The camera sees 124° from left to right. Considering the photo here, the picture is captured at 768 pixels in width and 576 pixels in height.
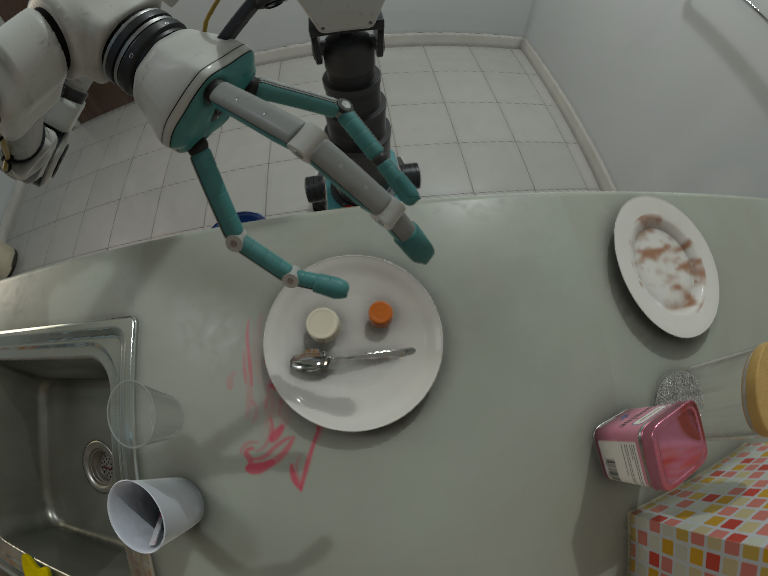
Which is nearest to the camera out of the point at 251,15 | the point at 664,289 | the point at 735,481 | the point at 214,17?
the point at 251,15

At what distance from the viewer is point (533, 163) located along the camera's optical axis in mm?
1535

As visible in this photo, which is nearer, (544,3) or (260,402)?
(260,402)

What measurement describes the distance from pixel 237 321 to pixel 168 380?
123 millimetres

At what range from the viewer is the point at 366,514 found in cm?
33.0

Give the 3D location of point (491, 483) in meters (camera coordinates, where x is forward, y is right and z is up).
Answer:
(0.338, 0.119, -0.216)

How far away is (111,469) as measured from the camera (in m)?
0.521

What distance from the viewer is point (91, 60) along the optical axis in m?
0.139

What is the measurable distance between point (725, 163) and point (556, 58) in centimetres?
124.6

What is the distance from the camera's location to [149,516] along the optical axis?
0.939 feet

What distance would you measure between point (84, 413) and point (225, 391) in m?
0.499

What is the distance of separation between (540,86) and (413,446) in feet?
7.138

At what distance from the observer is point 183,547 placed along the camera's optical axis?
305mm

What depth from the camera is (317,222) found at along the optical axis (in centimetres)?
45.2

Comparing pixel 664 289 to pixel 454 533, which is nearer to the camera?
pixel 454 533

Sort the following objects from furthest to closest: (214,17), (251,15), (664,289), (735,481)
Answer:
1. (214,17)
2. (664,289)
3. (735,481)
4. (251,15)

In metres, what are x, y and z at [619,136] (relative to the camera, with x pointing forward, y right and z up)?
(1.259, 1.069, 0.688)

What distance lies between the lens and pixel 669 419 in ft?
0.805

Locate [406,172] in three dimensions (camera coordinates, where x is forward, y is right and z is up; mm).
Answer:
(1095, 72, 371)

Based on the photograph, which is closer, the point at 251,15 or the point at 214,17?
the point at 251,15

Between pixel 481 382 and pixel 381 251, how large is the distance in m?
0.197

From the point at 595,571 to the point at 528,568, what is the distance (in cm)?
10.1

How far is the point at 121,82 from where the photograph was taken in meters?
0.153
